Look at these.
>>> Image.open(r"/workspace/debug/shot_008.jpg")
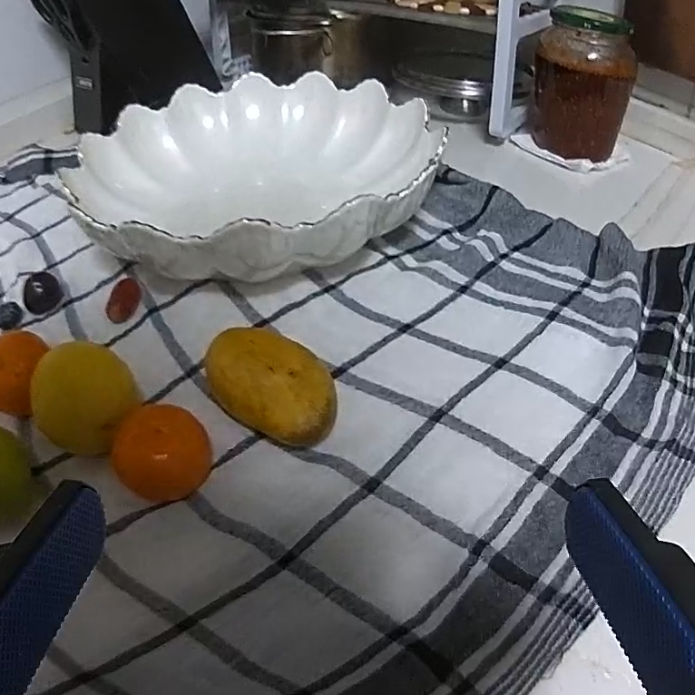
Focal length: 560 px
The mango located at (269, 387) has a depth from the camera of 10.2 inches.
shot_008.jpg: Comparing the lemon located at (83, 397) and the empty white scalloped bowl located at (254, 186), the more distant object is the empty white scalloped bowl.
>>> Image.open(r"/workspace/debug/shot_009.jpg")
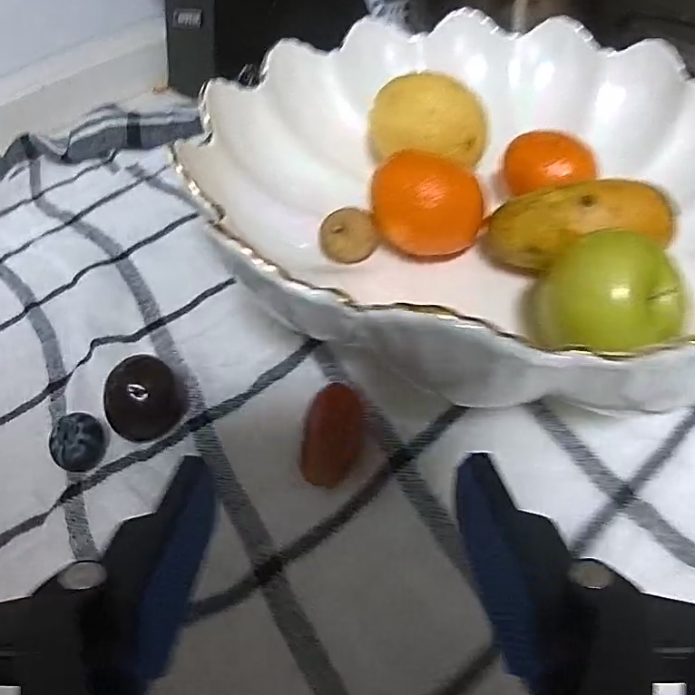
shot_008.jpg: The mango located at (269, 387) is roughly 1.9 inches across.
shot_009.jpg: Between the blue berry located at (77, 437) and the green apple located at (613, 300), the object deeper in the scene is the blue berry.
